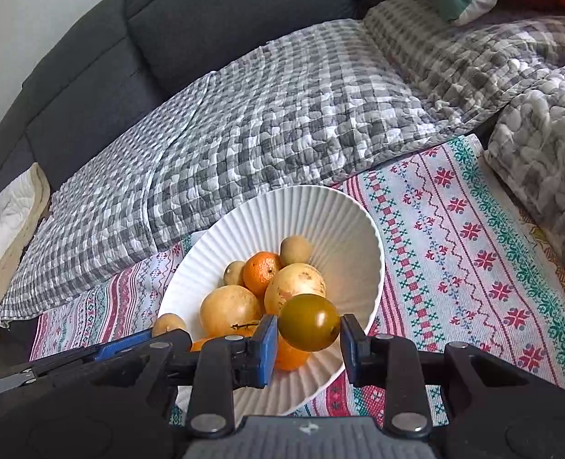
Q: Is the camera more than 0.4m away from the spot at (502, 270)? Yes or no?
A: No
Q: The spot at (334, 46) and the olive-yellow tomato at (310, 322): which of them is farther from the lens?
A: The spot at (334, 46) is farther.
